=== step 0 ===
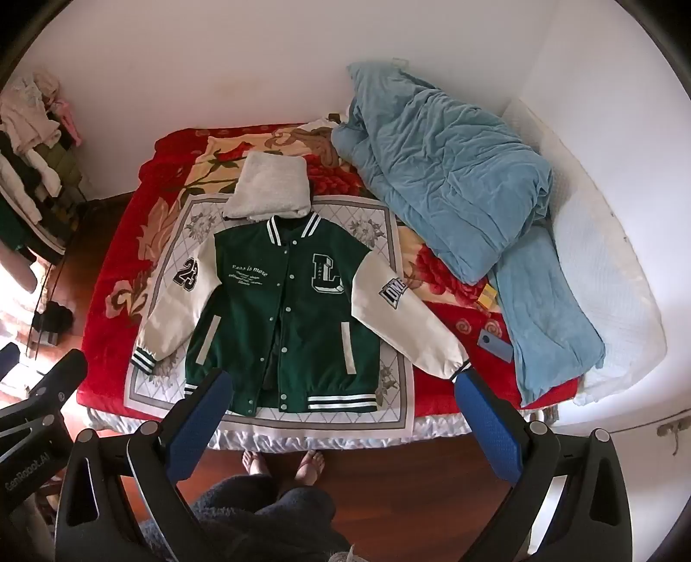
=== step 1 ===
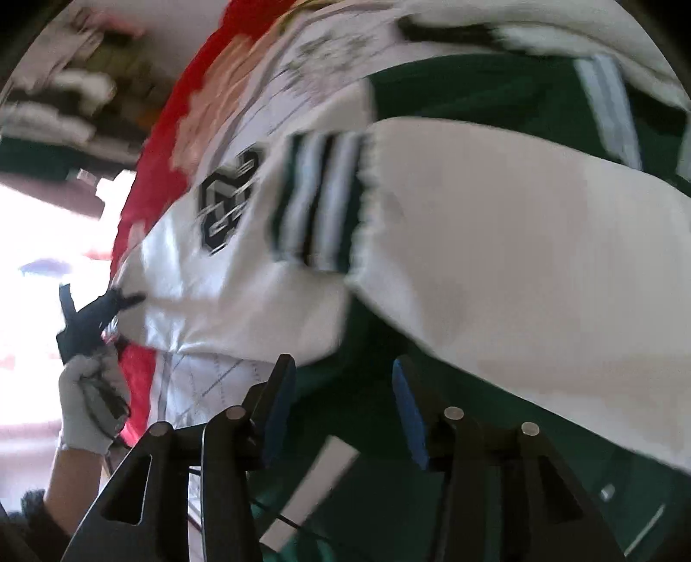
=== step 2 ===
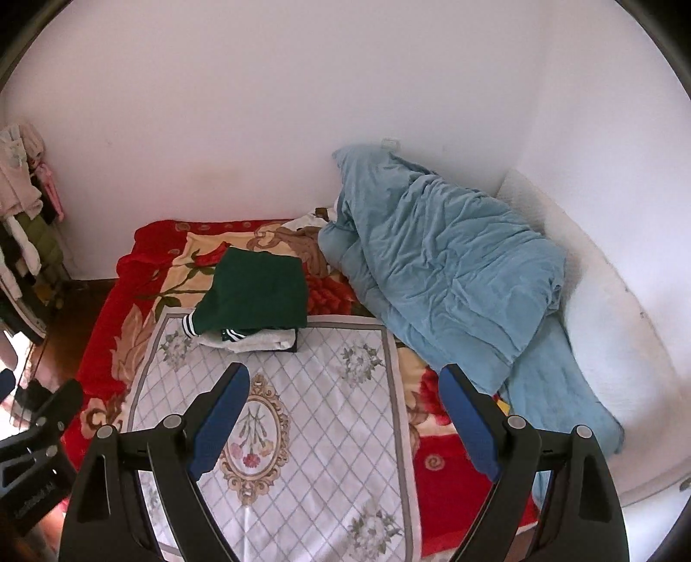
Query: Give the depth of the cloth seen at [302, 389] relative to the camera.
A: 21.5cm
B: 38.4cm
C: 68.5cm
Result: C
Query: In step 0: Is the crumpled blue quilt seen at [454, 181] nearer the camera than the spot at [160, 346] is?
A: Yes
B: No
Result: B
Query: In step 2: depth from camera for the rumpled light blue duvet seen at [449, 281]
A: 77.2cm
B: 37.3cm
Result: A
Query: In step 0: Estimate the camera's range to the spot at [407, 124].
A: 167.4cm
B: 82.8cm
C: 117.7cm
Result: B
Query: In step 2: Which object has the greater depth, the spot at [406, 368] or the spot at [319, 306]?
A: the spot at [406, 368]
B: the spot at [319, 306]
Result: B
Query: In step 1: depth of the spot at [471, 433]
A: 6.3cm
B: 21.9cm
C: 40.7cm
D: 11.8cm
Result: A
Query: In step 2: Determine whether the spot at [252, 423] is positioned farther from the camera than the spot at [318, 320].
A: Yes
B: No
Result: B
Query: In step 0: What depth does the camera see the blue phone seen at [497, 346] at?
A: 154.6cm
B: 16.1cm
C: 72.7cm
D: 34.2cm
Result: C
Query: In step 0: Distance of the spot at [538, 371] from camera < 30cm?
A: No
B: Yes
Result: A
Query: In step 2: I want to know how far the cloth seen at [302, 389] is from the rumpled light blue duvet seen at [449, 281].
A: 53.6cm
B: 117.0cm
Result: A
